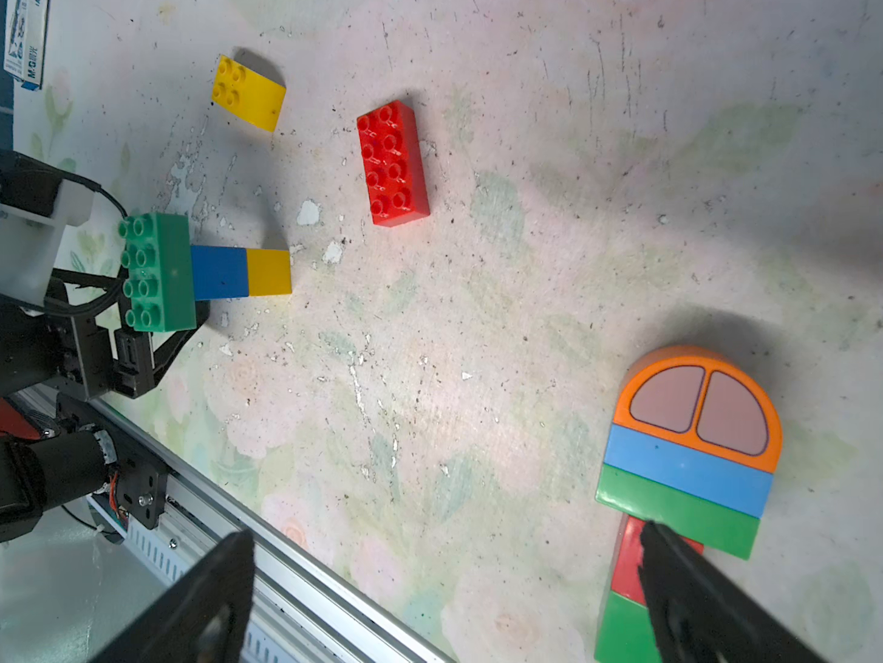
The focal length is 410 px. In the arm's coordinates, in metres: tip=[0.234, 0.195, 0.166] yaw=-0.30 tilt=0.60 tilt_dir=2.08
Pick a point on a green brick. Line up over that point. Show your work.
Green brick: pixel (701, 519)
Going straight down, the gripper lands at: (560, 390)
Gap right in the image: about 0.067 m
Gap up in the image: about -0.039 m
Image right, in the arm's axes = (cos(yaw), sin(yaw)) = (cos(-0.30), sin(-0.30)) = (0.955, -0.296)
Image up, in the arm's axes = (-sin(yaw), cos(yaw)) = (0.296, 0.955)
Move = gap right * image right + gap up * image up = 0.067 * (0.955, -0.296) + (-0.039) * (0.296, 0.955) = (0.052, -0.057) m
New position = tip + move = (0.234, 0.195) + (0.052, -0.057) = (0.286, 0.138) m
Distance to move = sqrt(0.052^2 + (-0.057)^2) = 0.077 m
Lined up before the move (within 0.02 m)? 0.077 >= 0.02, so no
